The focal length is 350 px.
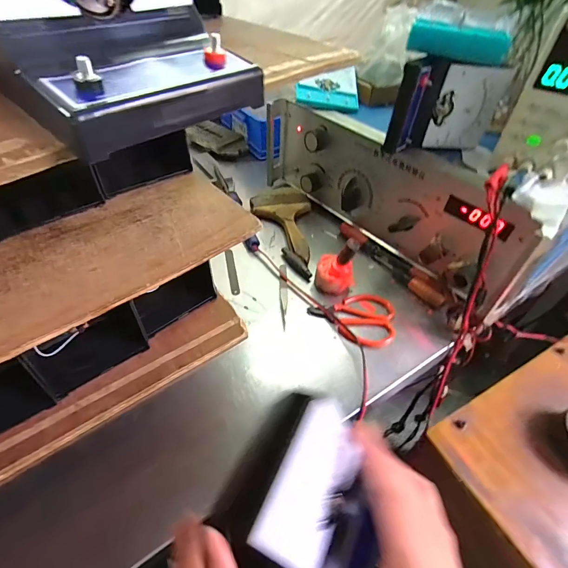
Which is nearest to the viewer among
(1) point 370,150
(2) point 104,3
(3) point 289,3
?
(2) point 104,3

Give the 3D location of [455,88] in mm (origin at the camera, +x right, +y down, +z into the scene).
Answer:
(200, -228, 405)

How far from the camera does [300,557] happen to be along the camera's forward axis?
0.751ft

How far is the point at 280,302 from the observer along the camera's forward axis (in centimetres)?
45.8

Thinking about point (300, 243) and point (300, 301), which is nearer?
point (300, 301)

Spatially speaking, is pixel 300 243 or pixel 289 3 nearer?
pixel 300 243

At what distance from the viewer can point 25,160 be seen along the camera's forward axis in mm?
128

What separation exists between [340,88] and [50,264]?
1.594 feet

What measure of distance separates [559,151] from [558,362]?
36.1 centimetres

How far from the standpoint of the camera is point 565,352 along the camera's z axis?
56.6 centimetres

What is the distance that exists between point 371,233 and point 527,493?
38.9cm

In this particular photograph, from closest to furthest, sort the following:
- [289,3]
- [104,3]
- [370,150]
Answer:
1. [104,3]
2. [370,150]
3. [289,3]

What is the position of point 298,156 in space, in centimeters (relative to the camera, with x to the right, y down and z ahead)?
(2.6, -22.4, 61.1)

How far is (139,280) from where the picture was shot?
27.6 cm

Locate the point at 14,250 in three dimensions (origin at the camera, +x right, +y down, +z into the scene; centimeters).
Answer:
(-22.3, -2.7, 28.7)

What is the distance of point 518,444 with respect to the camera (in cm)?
45.0

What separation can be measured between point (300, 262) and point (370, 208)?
0.460 ft

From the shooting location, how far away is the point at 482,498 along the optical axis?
413 mm

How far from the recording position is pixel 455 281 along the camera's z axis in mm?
436

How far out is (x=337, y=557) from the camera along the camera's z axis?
0.842 feet

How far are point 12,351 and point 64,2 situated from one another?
20.0 centimetres

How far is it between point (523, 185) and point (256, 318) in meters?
0.340
